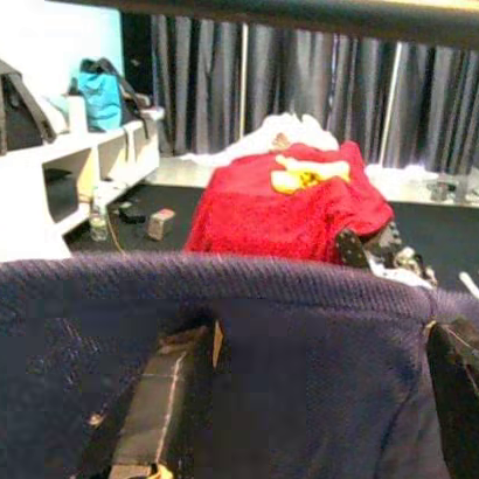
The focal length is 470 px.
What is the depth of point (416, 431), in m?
0.116
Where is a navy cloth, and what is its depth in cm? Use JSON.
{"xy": [319, 458], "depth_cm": 12.2}
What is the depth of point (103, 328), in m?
0.095
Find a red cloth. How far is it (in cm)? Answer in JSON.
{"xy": [243, 219], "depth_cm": 123.7}
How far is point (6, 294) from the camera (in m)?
0.087
